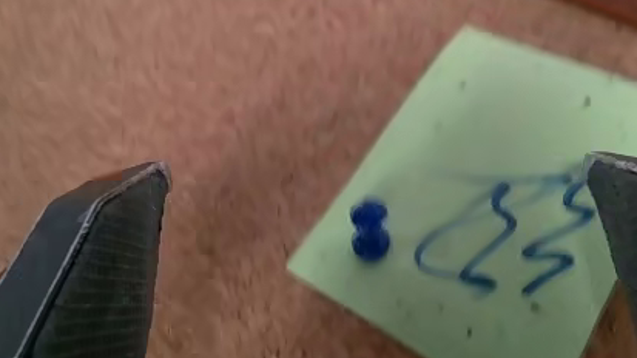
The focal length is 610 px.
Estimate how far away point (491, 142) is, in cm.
13.1
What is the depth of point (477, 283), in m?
0.115
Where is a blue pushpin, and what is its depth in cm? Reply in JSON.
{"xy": [372, 241], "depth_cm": 12.0}
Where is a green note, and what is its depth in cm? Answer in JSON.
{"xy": [492, 283], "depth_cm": 11.4}
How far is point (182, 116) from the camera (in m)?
0.148
